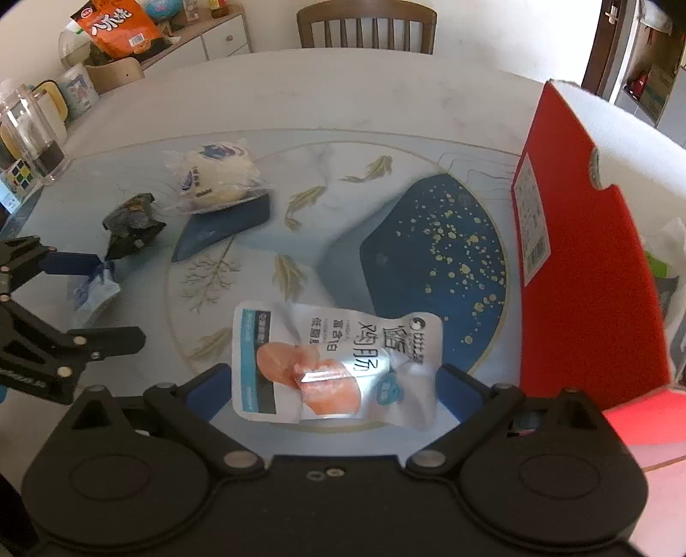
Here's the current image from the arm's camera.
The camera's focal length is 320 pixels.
<question>the spot at pixel 118,97 vs the spot at pixel 351,420, which is further away
Reply in plain English.</question>
<answer>The spot at pixel 118,97 is more distant.</answer>
<question>camera to the spot at pixel 560,182 distance pls
Reply in plain English.</question>
<answer>Somewhere near 14 cm.</answer>
<question>What's the distance from my viewpoint to the spot at pixel 385,225? Reply in plain English.</question>
<answer>I'd say 23 cm.</answer>
<question>What's the distance to the spot at pixel 354,288 from the camera position? Reply in plain English.</question>
<answer>Depth: 20 cm.</answer>
